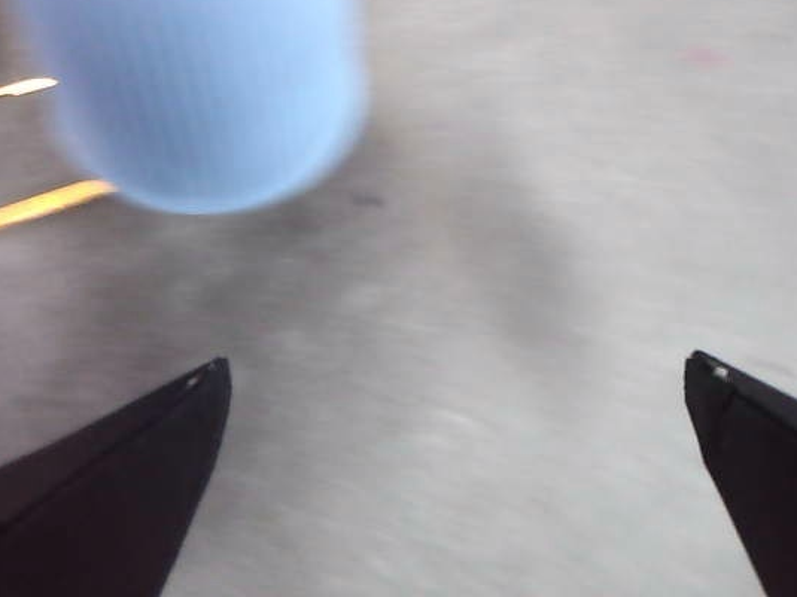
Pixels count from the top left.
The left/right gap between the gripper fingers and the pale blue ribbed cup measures 2.0 in left.
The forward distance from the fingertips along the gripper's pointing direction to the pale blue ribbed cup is 0.8 in.
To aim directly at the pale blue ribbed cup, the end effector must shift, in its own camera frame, up.
